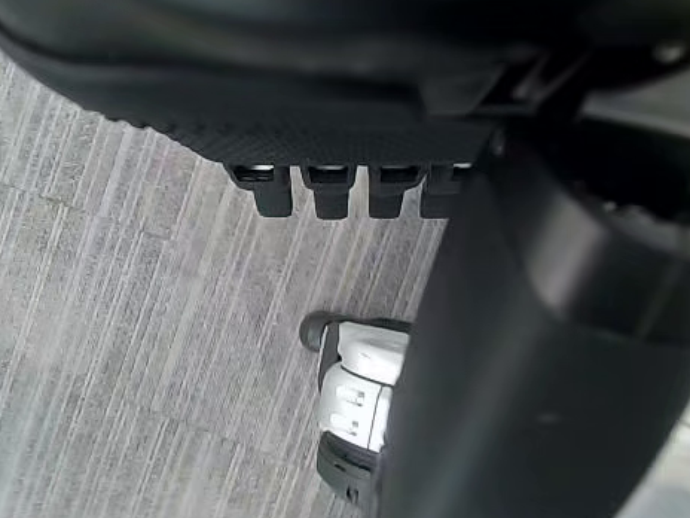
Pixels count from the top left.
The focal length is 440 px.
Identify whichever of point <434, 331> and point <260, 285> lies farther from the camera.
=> point <260, 285>
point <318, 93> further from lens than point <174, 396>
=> no
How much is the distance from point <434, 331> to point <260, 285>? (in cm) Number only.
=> 57.7
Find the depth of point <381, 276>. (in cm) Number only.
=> 61.5
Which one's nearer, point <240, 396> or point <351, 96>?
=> point <351, 96>
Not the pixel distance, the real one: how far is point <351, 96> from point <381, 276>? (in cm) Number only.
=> 56.4
